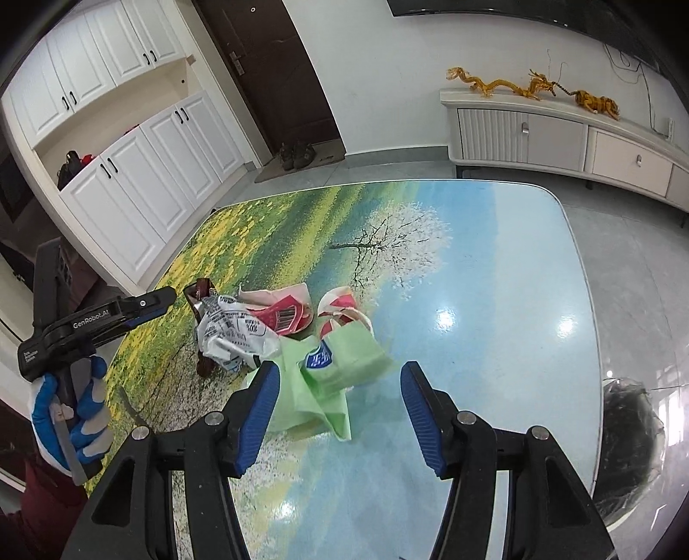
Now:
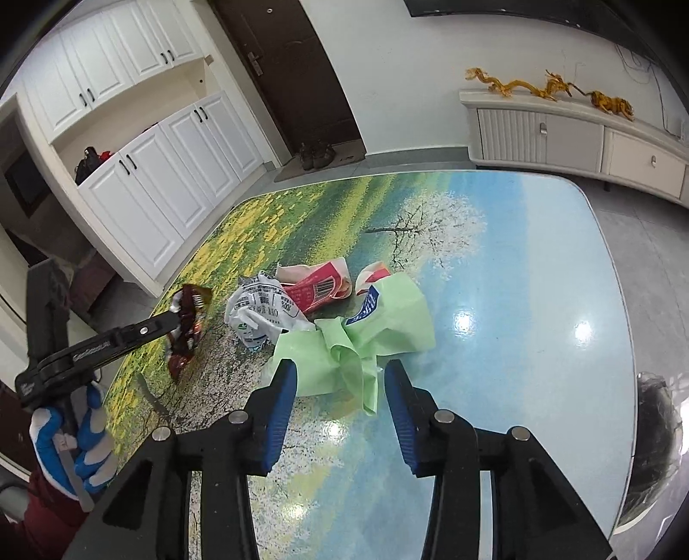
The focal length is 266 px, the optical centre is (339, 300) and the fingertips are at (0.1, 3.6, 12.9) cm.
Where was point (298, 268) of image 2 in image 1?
[260, 293]
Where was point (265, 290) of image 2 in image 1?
[228, 316]
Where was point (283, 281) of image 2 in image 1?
[247, 303]
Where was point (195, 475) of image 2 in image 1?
[177, 476]
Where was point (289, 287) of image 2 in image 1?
[252, 312]
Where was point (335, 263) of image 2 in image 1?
[296, 292]
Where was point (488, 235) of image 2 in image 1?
[453, 251]
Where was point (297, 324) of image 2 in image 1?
[266, 344]
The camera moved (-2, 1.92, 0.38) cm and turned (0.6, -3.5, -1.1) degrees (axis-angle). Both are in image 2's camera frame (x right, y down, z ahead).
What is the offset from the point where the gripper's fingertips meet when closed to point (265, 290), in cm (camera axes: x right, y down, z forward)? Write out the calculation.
Same point in image 1: (228, 316)
Lens distortion: small
With the camera's turn undone = (228, 316) rotated by (-0.6, 3.5, 1.1) degrees = (246, 316)
Parallax in y = 316 - 290 = 26 px
Pixels from centre = 316 - 300 = 16 px
Depth = (focal length · move down - pixels from centre · move ahead) / parallax = (266 · 1.92 - 16 · 0.38) / 26 = (510.72 - 6.08) / 26 = 504.64 / 26 = 19.4 cm
Right of the camera ≈ -5.6 cm
Down from the camera ≈ -0.8 cm
From the fingertips = (right, down, depth) - fingertips = (-5.6, -0.8, 19.4) - (0.1, 3.6, 12.9) = (-5.7, -4.4, 6.5) cm
Would the fingertips close on that exact spot? no
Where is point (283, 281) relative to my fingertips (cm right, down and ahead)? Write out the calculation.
Same point in image 1: (247, 303)
Lens distortion: small
With the camera's turn undone = (247, 303) rotated by (-0.6, 3.5, 1.1) degrees = (265, 304)
Parallax in y = 304 - 281 = 23 px
Pixels from centre = 304 - 300 = 4 px
Depth = (focal length · move down - pixels from centre · move ahead) / parallax = (266 · 1.92 - 4 · 0.38) / 23 = (510.72 - 1.52) / 23 = 509.2 / 23 = 22.1 cm
Right of the camera = (x - centre x) · depth / focal length = (283 - 339) · 22.1 / 266 = -4.7 cm
Down from the camera = (y - centre y) · depth / focal length = (281 - 300) · 22.1 / 266 = -1.6 cm
From the fingertips = (right, down, depth) - fingertips = (-4.7, -1.6, 22.1) - (0.1, 3.6, 12.9) = (-4.8, -5.2, 9.2) cm
Would the fingertips close on that exact spot? no
